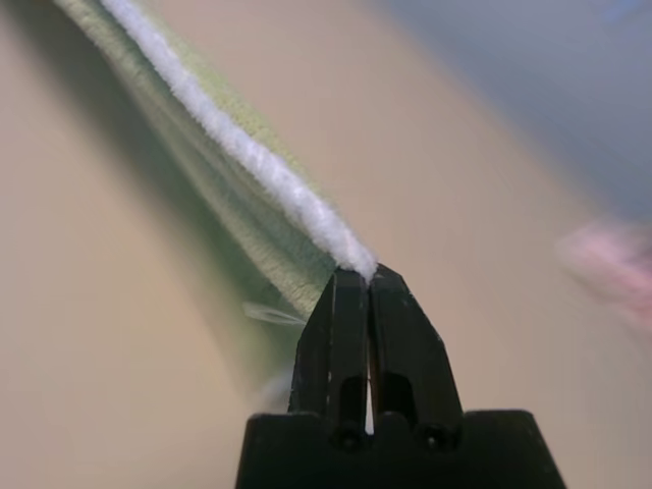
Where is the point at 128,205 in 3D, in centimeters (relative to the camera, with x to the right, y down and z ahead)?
(-12.1, -2.4, 25.1)

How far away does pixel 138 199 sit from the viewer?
258 millimetres

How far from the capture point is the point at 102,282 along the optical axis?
0.212 meters

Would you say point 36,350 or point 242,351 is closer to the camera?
point 36,350

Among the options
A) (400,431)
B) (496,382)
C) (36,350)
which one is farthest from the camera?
(496,382)

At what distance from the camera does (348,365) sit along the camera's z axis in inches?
3.25

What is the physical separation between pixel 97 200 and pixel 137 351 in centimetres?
10.0

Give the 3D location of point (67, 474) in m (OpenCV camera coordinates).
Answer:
(-0.101, 0.092, 0.157)

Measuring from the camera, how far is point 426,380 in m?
0.079

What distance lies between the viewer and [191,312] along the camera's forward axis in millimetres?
230

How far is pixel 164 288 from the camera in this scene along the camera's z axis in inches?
9.06

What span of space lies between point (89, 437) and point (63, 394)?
22 millimetres

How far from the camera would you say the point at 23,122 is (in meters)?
0.247

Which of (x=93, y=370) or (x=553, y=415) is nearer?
(x=93, y=370)

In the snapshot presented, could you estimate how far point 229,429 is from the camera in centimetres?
20.2

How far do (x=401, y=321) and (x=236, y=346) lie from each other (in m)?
0.160

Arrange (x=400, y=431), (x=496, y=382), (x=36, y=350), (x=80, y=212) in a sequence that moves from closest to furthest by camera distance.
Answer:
(x=400, y=431) → (x=36, y=350) → (x=80, y=212) → (x=496, y=382)

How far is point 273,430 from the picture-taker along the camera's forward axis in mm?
64

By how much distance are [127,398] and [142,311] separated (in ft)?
0.154

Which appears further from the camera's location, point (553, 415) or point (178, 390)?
point (553, 415)

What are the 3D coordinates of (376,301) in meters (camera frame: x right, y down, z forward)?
(0.014, 0.015, 0.102)

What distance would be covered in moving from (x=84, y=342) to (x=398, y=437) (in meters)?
0.178
